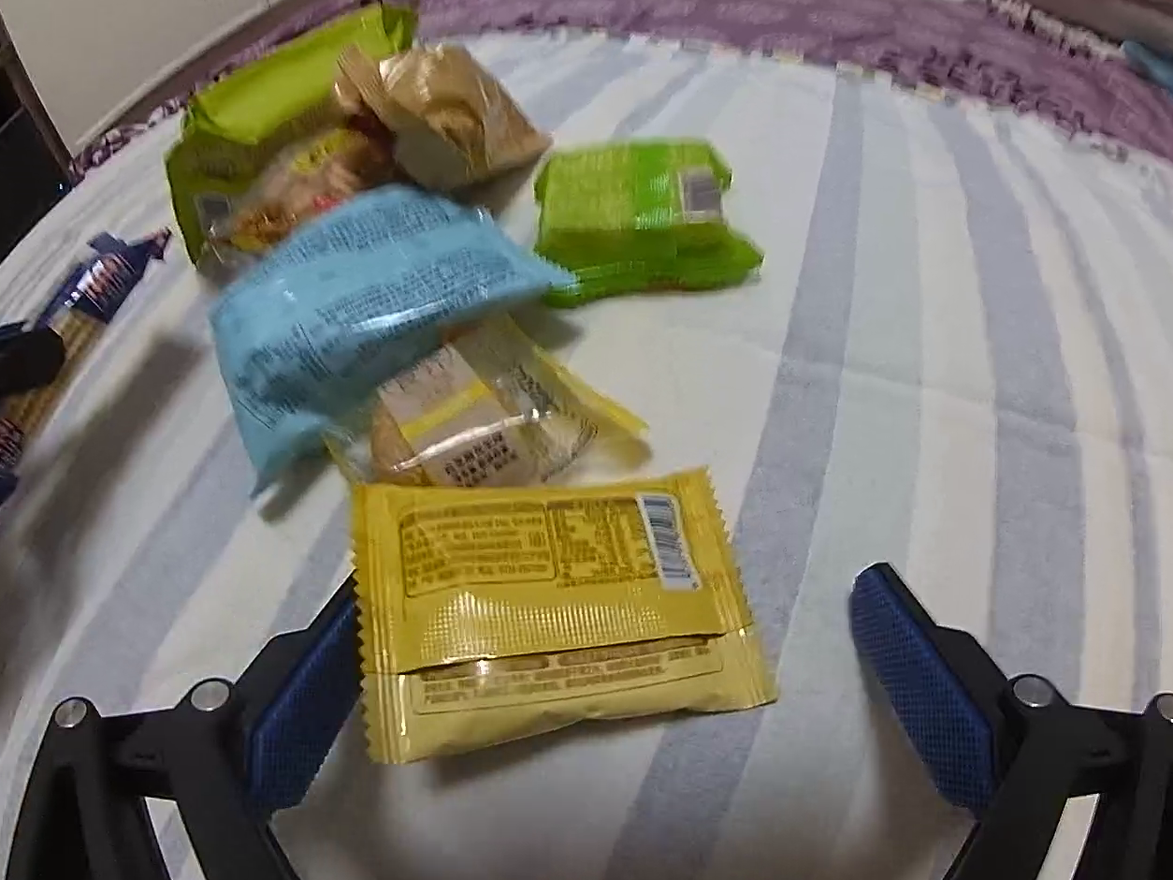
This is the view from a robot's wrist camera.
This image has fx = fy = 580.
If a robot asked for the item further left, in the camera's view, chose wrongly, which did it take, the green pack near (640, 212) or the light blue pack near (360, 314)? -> the green pack
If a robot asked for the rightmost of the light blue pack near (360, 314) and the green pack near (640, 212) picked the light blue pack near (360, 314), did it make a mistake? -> yes
